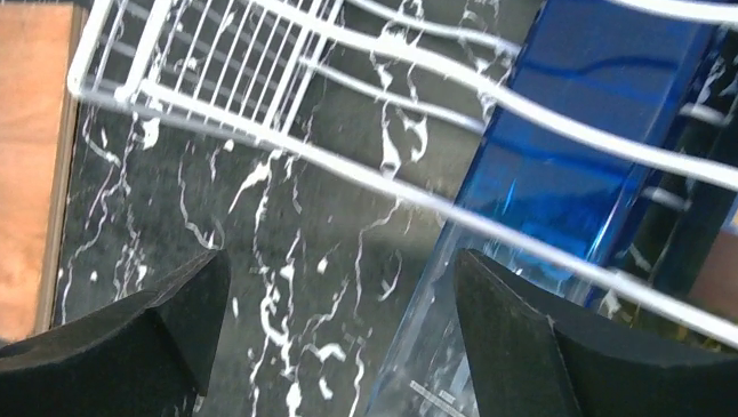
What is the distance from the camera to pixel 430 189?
0.863 feet

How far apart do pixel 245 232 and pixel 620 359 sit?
0.808ft

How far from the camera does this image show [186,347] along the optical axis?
0.357 ft

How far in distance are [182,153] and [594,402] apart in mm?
277

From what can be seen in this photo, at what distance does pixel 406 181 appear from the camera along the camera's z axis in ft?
0.87

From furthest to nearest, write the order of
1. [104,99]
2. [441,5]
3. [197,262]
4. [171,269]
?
[171,269] > [441,5] > [104,99] > [197,262]

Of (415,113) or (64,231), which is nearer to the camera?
(415,113)

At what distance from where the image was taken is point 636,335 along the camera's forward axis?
0.08 m

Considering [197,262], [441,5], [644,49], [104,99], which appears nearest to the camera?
[197,262]

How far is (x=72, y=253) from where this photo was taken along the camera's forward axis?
1.032ft

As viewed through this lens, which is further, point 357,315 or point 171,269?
point 171,269

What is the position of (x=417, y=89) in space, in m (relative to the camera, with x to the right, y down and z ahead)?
(0.025, -0.064, 0.264)

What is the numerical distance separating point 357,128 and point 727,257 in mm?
173

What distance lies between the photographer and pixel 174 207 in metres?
0.30

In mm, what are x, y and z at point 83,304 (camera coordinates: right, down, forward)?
(-185, 62, 312)

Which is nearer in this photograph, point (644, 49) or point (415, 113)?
point (644, 49)

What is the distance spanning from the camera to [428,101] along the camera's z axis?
263 millimetres

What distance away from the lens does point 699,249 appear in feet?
0.60

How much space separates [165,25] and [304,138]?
0.12 meters

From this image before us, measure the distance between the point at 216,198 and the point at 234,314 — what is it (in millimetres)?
69

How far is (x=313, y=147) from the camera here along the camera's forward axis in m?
0.27

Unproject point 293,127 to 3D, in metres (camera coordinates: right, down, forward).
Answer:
(-0.044, -0.047, 0.281)
